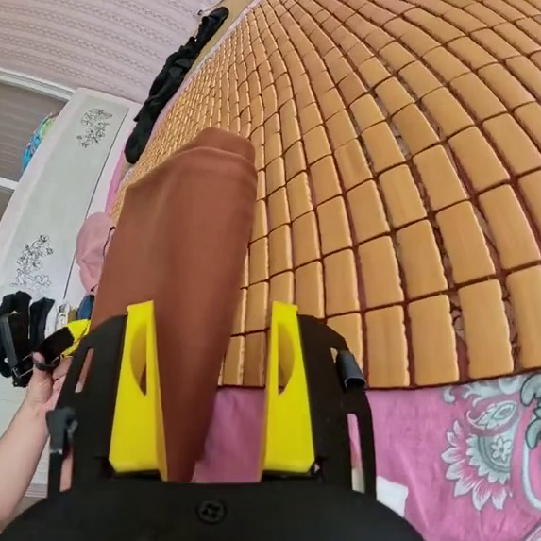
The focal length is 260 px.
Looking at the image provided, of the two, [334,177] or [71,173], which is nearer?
[334,177]

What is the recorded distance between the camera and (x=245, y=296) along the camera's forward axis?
0.736 ft

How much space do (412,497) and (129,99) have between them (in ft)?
7.935

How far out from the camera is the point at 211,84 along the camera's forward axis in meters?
0.527

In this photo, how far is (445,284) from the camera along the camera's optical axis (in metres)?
0.119

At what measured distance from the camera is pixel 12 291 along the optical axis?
838 millimetres

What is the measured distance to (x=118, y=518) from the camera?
0.101ft

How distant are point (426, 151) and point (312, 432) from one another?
0.165m

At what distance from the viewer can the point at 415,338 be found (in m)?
0.121

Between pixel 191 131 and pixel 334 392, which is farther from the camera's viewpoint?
pixel 191 131

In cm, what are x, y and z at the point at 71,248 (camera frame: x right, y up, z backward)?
(-99.7, 14.0, -109.2)

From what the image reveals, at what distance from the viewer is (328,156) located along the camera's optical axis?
0.668ft

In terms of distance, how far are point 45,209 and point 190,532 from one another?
159.2 centimetres

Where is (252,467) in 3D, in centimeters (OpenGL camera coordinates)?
(-0.7, -13.8, -15.5)

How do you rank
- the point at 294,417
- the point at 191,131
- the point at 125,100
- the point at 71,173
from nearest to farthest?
the point at 294,417, the point at 191,131, the point at 71,173, the point at 125,100

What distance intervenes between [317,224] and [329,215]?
11mm

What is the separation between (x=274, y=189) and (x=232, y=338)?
5.45 inches

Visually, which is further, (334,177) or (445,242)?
(334,177)

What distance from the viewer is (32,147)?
126.9cm

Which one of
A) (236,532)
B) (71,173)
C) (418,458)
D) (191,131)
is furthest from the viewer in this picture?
(71,173)

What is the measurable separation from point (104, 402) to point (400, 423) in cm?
13.2

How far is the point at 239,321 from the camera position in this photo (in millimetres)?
218

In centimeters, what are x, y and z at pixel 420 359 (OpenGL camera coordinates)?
(7.5, -4.0, -11.6)
